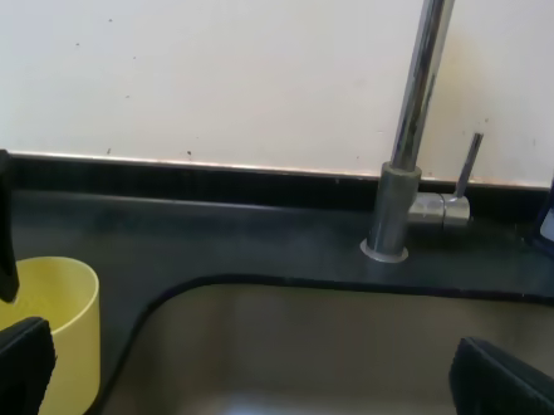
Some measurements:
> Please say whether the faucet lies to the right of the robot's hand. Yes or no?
yes
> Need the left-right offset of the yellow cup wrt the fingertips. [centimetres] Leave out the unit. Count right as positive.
-12.6
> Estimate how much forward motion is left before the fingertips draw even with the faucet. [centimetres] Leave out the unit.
27.9
